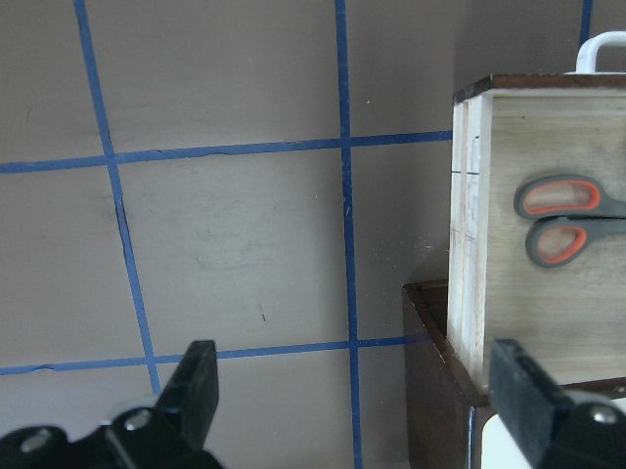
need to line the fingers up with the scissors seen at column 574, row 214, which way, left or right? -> right
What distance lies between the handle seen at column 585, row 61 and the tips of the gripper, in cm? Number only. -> 29.2
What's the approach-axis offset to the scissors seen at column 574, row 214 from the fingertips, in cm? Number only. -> 23.3
